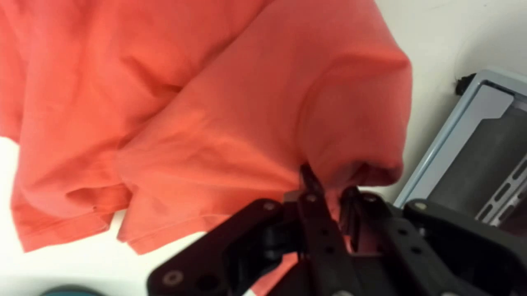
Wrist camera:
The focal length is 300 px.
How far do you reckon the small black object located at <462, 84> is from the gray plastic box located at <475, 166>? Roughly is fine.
0.08 metres

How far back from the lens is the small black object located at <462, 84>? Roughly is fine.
0.27 metres

